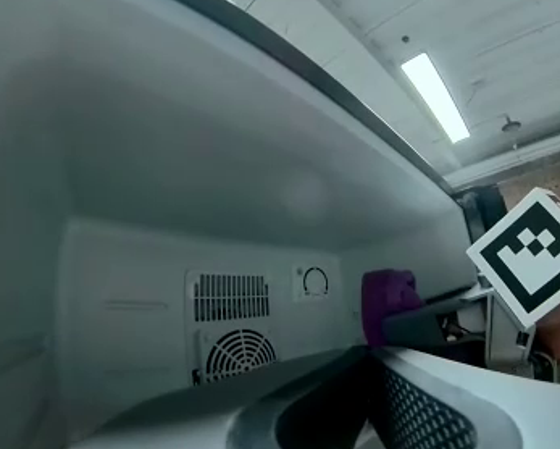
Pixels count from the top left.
* **depth at the surface at (x=328, y=270):** 35.5 cm.
* **far object the surface at (x=283, y=88) vs the surface at (x=407, y=241):** The surface at (x=407, y=241).
* **more distant: the surface at (x=242, y=262) or the surface at (x=510, y=184):** The surface at (x=510, y=184).
* **the surface at (x=312, y=128) camera range:** 11.7 cm.
